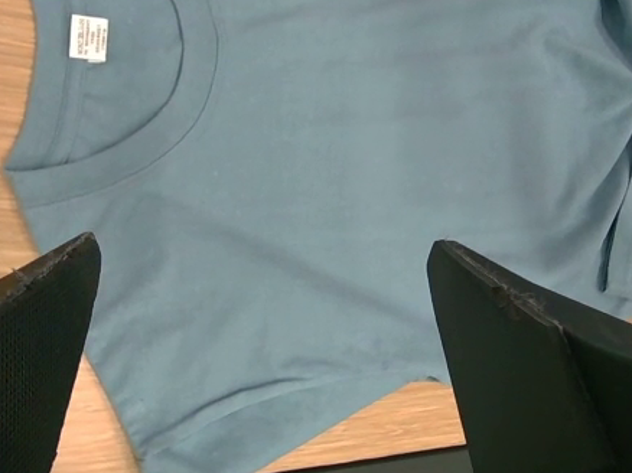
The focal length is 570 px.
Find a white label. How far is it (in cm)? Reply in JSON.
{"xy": [88, 31], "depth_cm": 33.2}
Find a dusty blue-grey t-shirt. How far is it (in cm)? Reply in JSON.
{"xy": [384, 41], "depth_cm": 42.4}
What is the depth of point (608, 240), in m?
0.524
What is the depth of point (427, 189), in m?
0.433
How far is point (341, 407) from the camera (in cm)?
38.3
